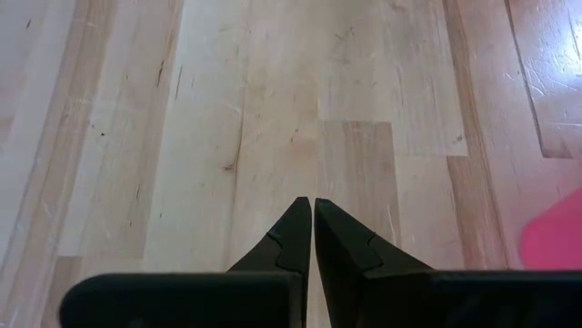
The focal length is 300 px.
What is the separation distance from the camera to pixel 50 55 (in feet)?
0.59

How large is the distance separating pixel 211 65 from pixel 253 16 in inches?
1.74

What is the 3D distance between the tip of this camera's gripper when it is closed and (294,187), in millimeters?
51

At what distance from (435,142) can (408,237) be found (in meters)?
0.06

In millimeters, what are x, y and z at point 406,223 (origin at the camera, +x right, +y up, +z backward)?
(61, -31, -156)

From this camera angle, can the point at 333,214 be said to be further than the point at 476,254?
No

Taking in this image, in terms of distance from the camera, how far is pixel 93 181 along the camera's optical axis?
158 mm

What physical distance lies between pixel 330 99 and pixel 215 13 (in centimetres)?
9.6

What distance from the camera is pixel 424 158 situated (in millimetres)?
166

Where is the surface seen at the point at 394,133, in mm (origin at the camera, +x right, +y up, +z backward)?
(60, 17, -170)

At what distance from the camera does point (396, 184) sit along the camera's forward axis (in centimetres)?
16.1

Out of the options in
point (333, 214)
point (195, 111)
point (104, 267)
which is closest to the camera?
point (333, 214)

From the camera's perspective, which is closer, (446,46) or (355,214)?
(355,214)

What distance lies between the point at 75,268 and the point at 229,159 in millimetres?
93

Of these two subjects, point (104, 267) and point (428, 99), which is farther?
point (428, 99)

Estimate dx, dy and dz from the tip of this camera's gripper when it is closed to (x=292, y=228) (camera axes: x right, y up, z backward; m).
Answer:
(-0.010, 0.001, 0.030)

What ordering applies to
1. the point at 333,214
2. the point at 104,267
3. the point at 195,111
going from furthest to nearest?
the point at 195,111, the point at 104,267, the point at 333,214

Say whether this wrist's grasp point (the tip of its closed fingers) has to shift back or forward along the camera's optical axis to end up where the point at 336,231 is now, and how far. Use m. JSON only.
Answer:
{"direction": "back", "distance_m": 0.033}

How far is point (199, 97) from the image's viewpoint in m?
0.17

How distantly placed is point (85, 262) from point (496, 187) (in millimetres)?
219

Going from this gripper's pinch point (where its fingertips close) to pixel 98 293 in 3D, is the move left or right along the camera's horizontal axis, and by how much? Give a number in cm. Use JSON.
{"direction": "left", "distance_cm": 3.4}

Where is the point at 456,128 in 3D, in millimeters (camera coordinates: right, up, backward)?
(98, 21, -172)

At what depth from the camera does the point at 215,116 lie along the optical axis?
0.17 metres

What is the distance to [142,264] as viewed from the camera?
147mm

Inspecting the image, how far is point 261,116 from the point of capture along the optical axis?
0.17 meters

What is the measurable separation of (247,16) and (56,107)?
0.416 ft

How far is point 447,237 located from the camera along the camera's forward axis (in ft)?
0.51
